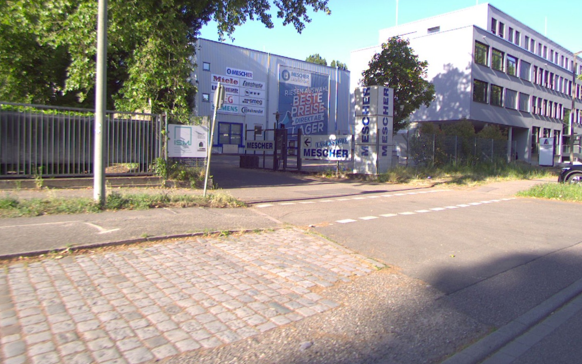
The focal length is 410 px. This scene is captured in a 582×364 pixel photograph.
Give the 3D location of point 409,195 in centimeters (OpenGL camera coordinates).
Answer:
(387, -42, -1324)

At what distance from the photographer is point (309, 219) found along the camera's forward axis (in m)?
8.35

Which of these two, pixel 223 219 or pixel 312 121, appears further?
pixel 312 121

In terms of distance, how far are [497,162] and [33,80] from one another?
31.1m

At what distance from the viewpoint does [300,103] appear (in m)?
52.0

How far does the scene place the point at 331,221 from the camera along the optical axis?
8153 mm

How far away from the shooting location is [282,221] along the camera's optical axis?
26.1 ft

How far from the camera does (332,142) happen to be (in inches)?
832

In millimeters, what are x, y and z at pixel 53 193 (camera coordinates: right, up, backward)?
(-5421, -242, -9299)

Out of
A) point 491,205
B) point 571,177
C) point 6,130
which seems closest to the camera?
point 6,130

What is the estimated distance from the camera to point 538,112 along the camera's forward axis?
45.2 meters

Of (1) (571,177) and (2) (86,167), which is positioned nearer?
(2) (86,167)

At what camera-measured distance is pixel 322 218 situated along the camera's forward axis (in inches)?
333

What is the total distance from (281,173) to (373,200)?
9911mm

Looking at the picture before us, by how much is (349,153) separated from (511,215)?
434 inches

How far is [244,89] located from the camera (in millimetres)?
46586

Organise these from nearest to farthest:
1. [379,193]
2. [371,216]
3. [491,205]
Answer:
[371,216] < [491,205] < [379,193]

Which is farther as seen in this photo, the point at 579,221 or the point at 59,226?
the point at 579,221

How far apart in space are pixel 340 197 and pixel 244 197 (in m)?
2.95

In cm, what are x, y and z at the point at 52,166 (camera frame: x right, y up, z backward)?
(-667, 44, -1136)

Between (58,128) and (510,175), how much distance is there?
19753 millimetres

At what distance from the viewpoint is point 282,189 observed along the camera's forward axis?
13676 millimetres

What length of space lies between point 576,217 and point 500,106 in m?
33.0
